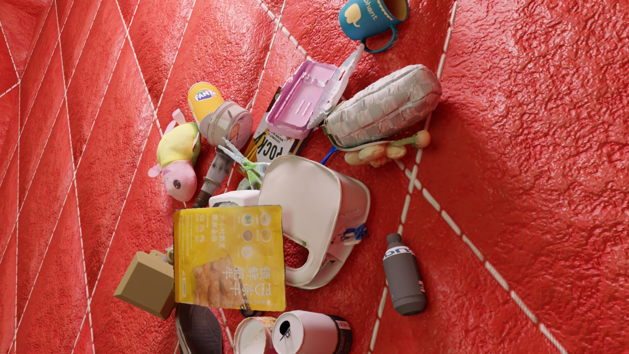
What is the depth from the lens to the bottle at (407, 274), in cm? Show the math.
Edge pixels: (392, 233), (414, 314)
True size across the line of sight ≈ 11.5 cm
Size in pixels = √((414 − 392)² + (314 − 233)²) = 84 px
Focal length ≈ 450 px
Distance = focal length × true size / size in pixels = 450 × 11.5 / 84 = 61.6 cm
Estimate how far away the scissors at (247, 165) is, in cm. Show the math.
Edge pixels: (217, 146), (265, 173)
True size across the line of sight ≈ 10.4 cm
Size in pixels = √((265 − 217)² + (173 − 146)²) = 55 px
Distance = focal length × true size / size in pixels = 450 × 10.4 / 55 = 85.1 cm
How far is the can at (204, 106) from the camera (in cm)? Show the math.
Edge pixels: (217, 88), (194, 118)
True size across the line of sight ≈ 8.8 cm
Size in pixels = √((217 − 194)² + (118 − 88)²) = 38 px
Distance = focal length × true size / size in pixels = 450 × 8.8 / 38 = 104.2 cm
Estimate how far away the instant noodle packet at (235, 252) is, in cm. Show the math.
Edge pixels: (174, 258), (284, 258)
True size across the line of sight ≈ 18.2 cm
Size in pixels = 284 − 174 = 110 px
Distance = focal length × true size / size in pixels = 450 × 18.2 / 110 = 74.5 cm
